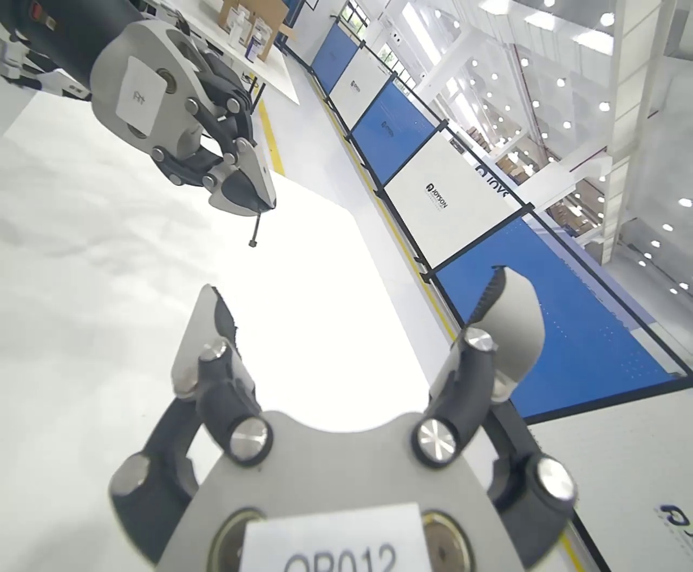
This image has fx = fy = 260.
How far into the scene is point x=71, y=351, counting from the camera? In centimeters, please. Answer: 18.8 centimetres
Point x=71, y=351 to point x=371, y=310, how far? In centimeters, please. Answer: 40.9 centimetres
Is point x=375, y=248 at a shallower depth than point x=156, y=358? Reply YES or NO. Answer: NO
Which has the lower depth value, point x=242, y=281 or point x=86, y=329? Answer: point x=86, y=329
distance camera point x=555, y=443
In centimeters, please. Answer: 163.8 centimetres
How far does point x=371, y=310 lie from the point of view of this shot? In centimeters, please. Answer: 50.0 centimetres
